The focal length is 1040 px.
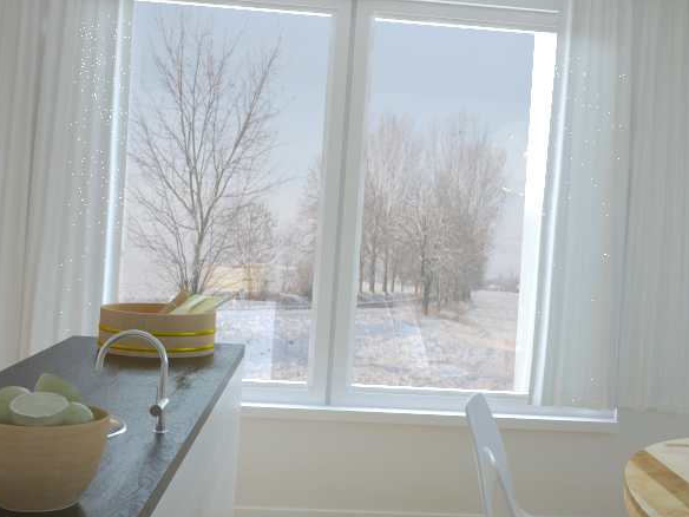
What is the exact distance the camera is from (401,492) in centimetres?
491

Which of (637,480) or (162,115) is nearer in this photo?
(637,480)

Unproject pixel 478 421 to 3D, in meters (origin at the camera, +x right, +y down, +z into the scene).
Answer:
(0.42, 0.52, 3.31)

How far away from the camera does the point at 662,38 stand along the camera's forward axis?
15.6 feet

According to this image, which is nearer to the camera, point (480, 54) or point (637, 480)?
point (637, 480)

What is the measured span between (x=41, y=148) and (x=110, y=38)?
0.57 meters

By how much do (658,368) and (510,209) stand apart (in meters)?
1.02

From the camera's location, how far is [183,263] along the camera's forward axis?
4937mm

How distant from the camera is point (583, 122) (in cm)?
475

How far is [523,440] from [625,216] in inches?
45.5

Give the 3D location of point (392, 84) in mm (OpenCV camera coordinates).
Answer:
(226, -824, 4910)

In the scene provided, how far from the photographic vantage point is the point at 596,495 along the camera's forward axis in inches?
194

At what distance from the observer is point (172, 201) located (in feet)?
16.1

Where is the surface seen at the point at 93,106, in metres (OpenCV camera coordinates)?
(-1.11, -0.67, 4.72)

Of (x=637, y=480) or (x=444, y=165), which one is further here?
(x=444, y=165)

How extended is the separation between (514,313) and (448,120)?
0.97 meters

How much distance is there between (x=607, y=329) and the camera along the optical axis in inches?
187

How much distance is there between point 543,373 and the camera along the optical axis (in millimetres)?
4790

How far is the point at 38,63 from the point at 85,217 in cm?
73

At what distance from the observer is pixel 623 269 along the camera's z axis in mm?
4772

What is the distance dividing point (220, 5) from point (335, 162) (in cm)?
91
